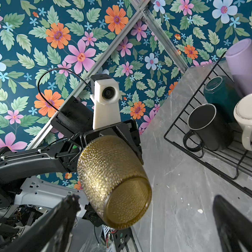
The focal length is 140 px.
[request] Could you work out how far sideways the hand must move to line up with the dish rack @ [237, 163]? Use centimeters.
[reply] Right 22.8 cm.
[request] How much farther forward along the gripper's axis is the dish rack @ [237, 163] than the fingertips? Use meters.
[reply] Around 0.193 m.
